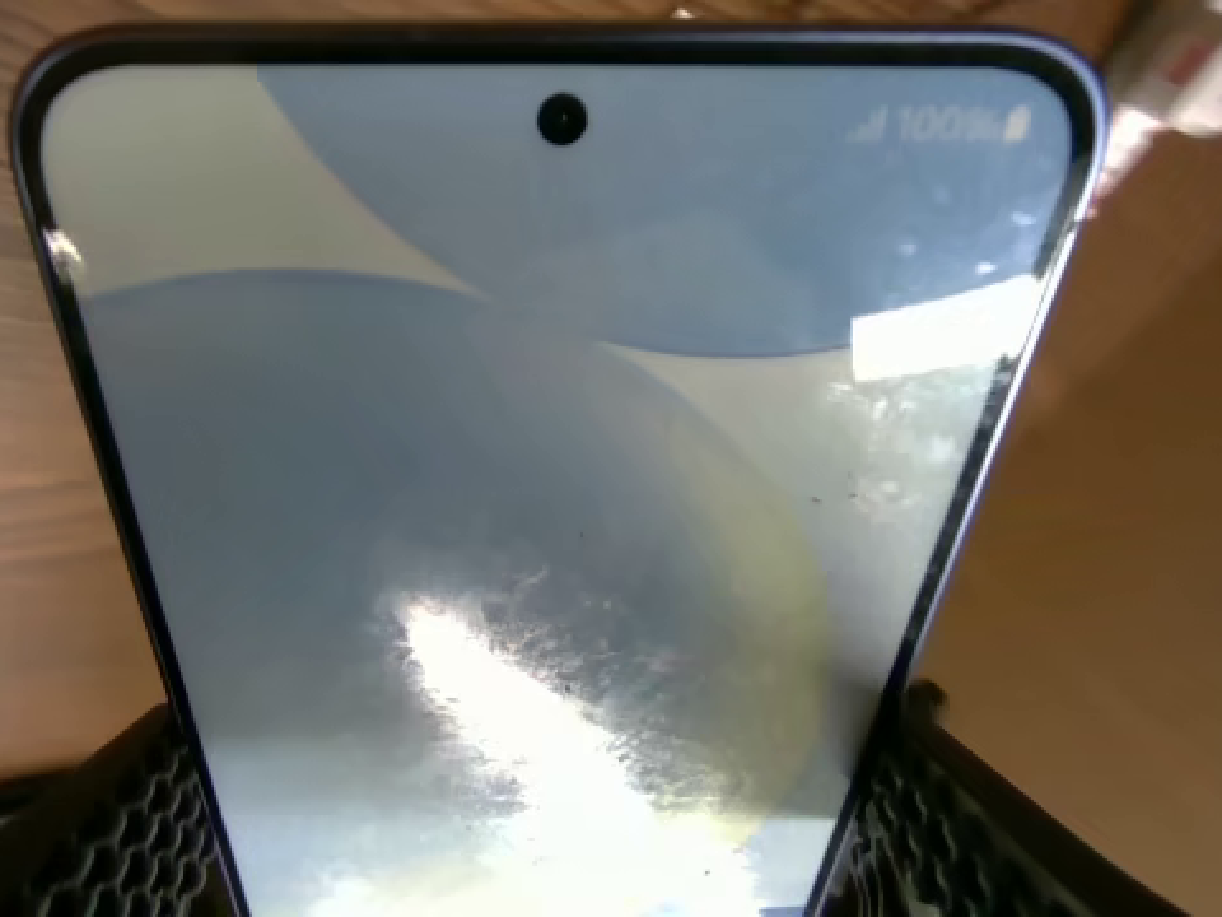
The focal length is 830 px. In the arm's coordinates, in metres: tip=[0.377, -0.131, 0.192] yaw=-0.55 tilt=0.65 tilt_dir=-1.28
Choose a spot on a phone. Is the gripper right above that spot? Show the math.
Phone: at (548, 306)
Where the gripper would land: (496, 752)
Error right in the picture ~ 0.010 m
Error up in the picture ~ 0.054 m
Picture right, in the arm's axes = (cos(yaw), sin(yaw)) = (cos(-0.55), sin(-0.55)) = (0.853, -0.523)
Picture up, in the arm's axes = (-sin(yaw), cos(yaw)) = (0.523, 0.853)
Move = error right * picture right + error up * picture up = 0.010 * (0.853, -0.523) + 0.054 * (0.523, 0.853) = (0.037, 0.041) m
Goal = tip + move = (0.377, -0.131) + (0.037, 0.041) = (0.414, -0.090) m
Length of the move = sqrt(0.037**2 + 0.041**2) = 0.055 m
Lined up (within 0.02 m)? 0.055 >= 0.02, so no
